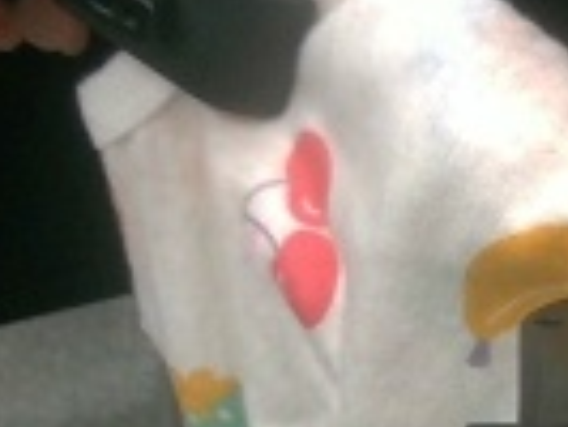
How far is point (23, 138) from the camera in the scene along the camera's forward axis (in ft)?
3.782

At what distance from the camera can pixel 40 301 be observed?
1.291m

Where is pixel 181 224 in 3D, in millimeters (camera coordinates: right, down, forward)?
(-17, 2, 172)

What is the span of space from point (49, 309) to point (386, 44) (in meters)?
1.226

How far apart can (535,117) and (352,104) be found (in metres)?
0.035

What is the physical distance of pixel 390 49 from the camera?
0.118 m

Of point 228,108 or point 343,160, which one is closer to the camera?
point 343,160

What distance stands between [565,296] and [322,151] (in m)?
0.063

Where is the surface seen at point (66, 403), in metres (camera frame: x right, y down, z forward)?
(-0.291, 0.266, 1.379)

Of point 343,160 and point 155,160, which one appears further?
point 155,160

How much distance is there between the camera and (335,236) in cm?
14.4

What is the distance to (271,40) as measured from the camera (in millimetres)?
148

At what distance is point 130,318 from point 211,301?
4.400 feet

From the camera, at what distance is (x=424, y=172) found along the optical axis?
0.104 meters

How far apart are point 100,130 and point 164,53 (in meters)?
0.025

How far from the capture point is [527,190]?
0.096m

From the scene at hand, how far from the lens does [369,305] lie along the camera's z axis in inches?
4.41

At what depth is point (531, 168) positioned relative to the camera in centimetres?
9.6

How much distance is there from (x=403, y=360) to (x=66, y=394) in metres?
1.338

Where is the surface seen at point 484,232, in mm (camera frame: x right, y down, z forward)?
(21, 2, 99)
